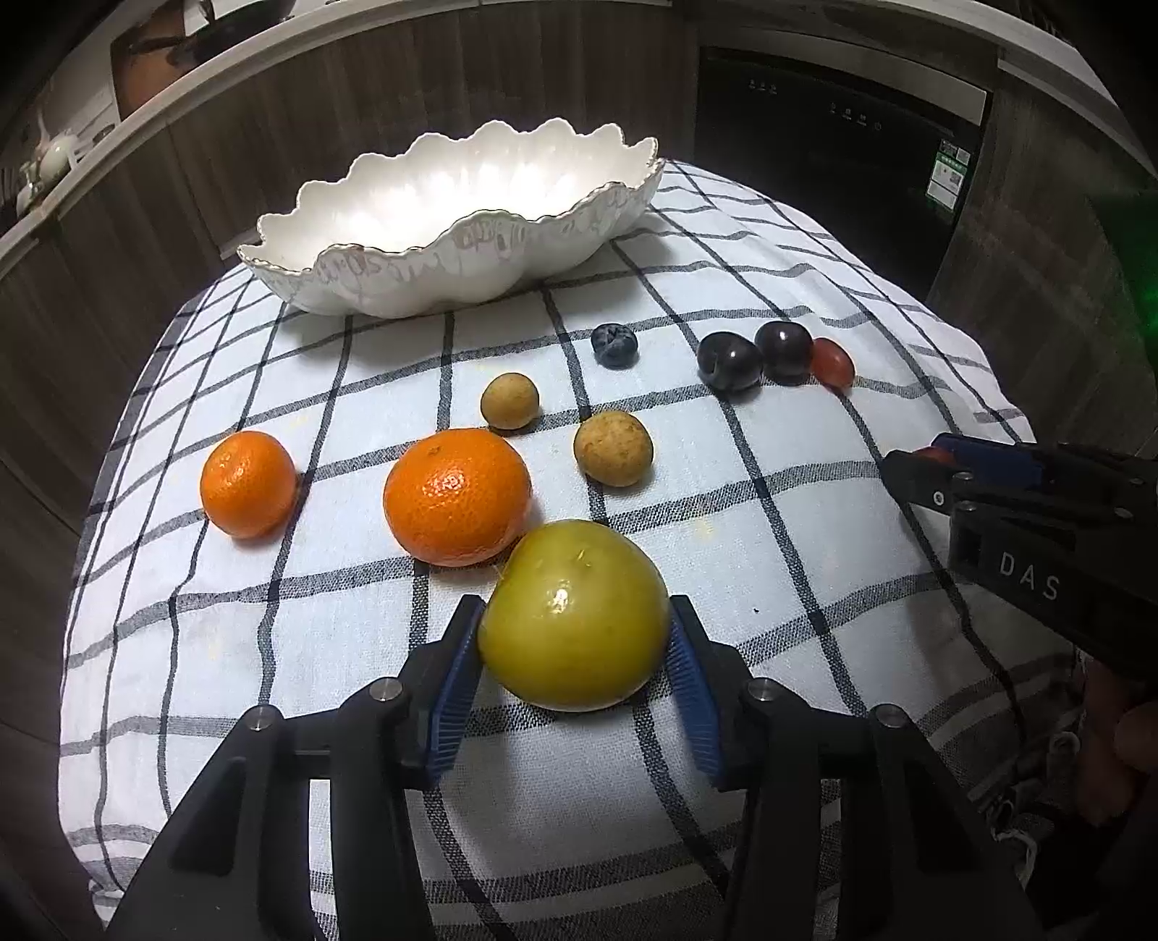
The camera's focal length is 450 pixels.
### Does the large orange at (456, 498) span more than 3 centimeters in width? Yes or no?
Yes

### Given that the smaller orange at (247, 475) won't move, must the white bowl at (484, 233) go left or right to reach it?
Left

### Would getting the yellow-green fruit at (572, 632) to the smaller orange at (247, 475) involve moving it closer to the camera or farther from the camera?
Farther

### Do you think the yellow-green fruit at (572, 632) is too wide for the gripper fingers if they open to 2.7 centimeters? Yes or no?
Yes

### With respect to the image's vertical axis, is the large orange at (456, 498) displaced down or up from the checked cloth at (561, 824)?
Up

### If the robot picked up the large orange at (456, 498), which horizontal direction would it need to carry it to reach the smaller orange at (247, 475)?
Left

